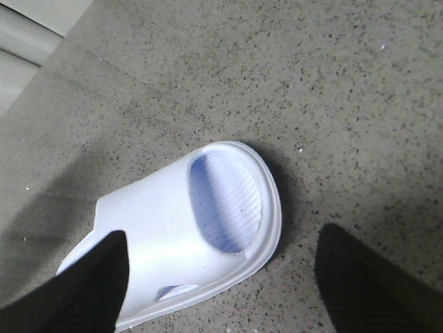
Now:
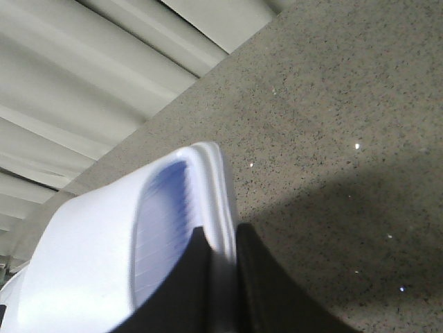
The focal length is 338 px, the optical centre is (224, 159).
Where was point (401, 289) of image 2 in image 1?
hidden
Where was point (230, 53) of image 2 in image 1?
[63, 35]
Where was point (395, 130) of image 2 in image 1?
[182, 60]
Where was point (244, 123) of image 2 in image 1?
[78, 94]
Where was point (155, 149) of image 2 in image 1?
[5, 147]
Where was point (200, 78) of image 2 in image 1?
[40, 66]
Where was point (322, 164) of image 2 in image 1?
[137, 106]
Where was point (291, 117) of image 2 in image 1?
[113, 75]
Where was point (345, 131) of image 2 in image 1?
[150, 73]
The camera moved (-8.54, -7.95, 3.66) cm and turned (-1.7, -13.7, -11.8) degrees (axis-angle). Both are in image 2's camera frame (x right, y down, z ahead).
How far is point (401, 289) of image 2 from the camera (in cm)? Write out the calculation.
Same point in image 1: hidden, so can't triangulate
Depth by eye ≈ 23.6 cm
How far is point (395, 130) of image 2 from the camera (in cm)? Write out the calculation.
Same point in image 1: (182, 60)
Lens distortion: small
Without the rotation = (182, 60) rotated by (1.7, 13.7, 11.8) degrees = (285, 50)
Parallax in x = 285 - 395 = -110 px
Pixels from centre = 285 - 224 = 61 px
Depth = (focal length × move right - pixels from centre × move ahead) / parallax = (338 × (-8.54) - 61 × 3.66) / (-110) = (-2886.52 - 223.26) / (-110) = -3109.78 / (-110) = 28.3 cm
